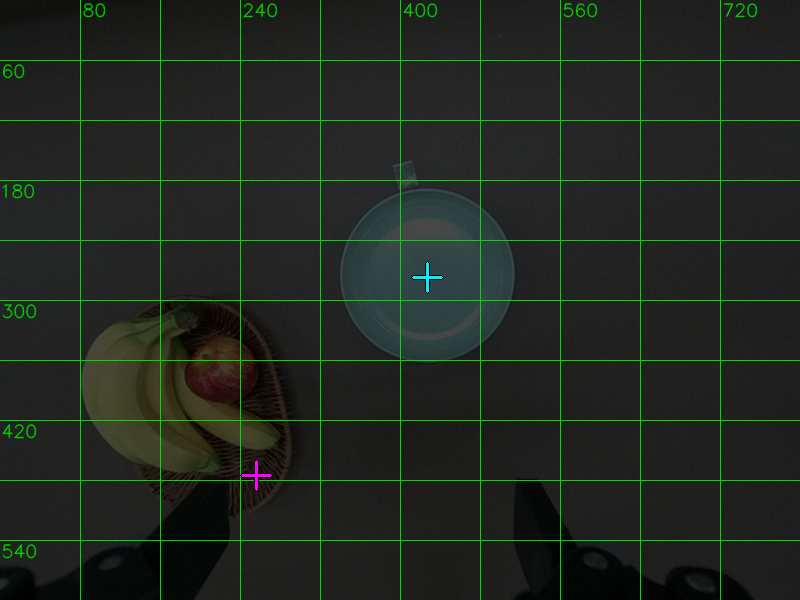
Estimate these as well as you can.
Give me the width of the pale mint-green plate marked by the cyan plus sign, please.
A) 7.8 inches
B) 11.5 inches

A

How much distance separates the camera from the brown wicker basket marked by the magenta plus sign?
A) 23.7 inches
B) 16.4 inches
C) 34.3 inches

A

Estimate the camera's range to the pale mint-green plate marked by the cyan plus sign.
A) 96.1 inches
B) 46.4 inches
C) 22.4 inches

C

